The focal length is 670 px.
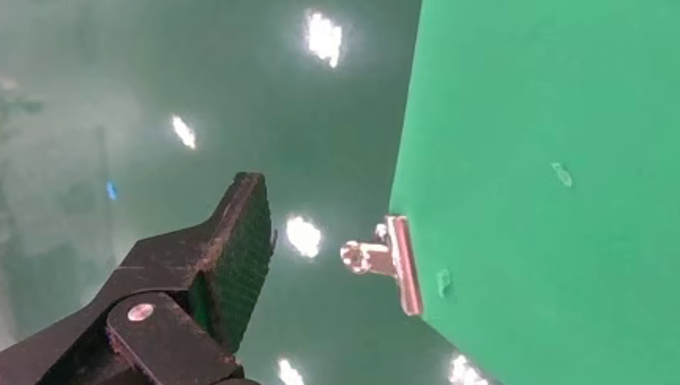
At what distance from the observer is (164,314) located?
110 mm

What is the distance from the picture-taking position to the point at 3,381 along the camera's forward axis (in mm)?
101

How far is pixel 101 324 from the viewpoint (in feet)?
0.374

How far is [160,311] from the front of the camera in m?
0.110

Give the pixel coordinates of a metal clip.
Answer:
[393,264]
